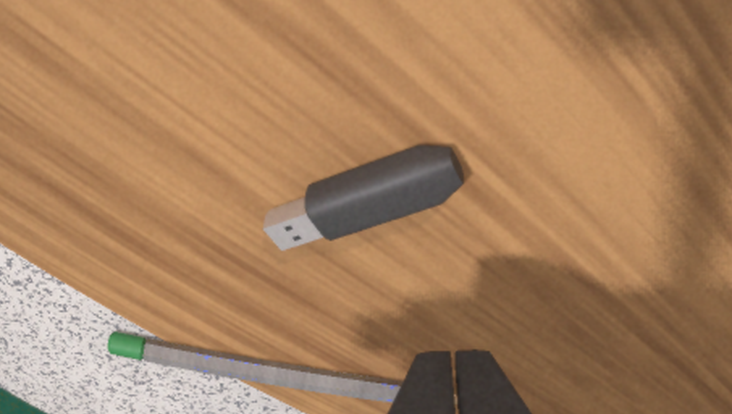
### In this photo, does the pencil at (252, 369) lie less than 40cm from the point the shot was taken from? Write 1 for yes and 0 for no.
1

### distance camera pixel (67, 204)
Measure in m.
About 0.17m

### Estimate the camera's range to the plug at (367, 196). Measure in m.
About 0.15m

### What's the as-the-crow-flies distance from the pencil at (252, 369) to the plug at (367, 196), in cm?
About 8cm

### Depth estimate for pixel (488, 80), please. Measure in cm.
About 14cm

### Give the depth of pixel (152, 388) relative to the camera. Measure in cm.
About 23cm

